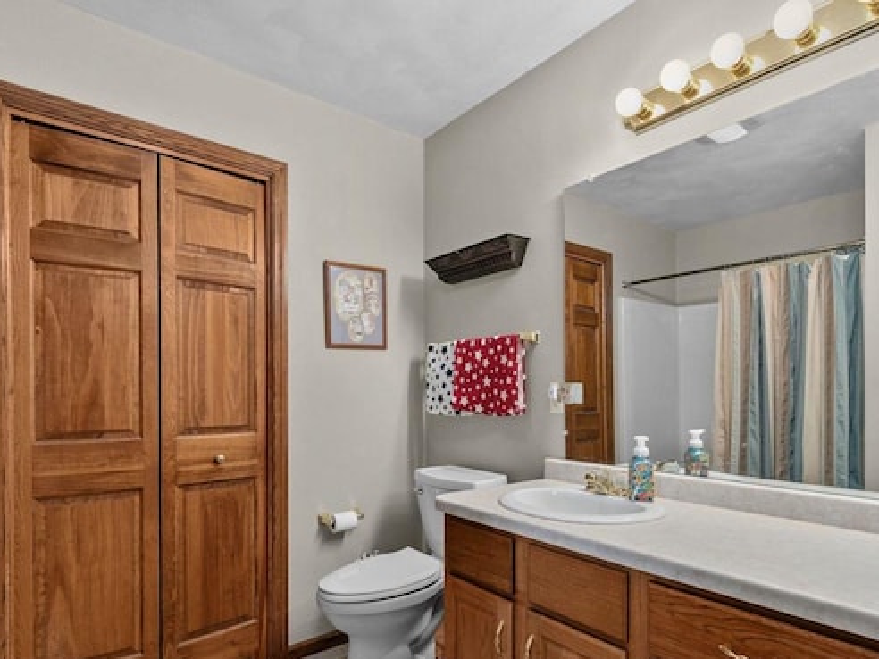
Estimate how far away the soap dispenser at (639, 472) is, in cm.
164.5
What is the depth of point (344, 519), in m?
2.418
